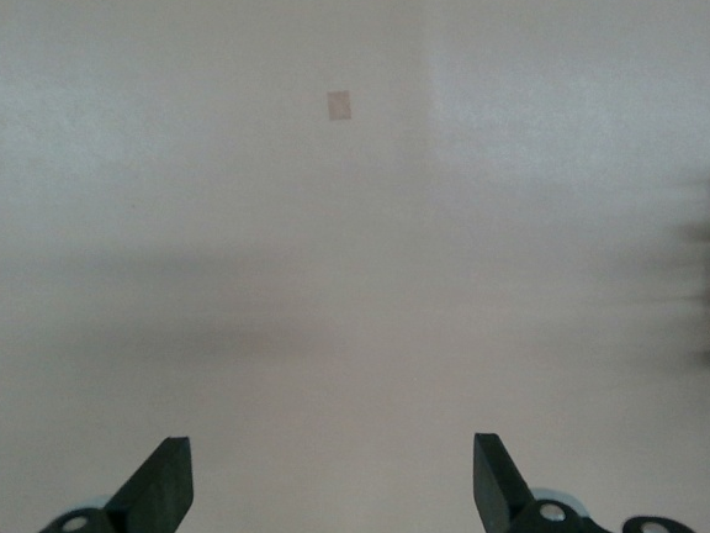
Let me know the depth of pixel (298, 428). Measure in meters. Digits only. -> 0.575
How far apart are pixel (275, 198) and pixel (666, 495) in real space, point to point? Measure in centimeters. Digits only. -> 60.3
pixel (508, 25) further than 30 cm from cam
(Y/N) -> Y
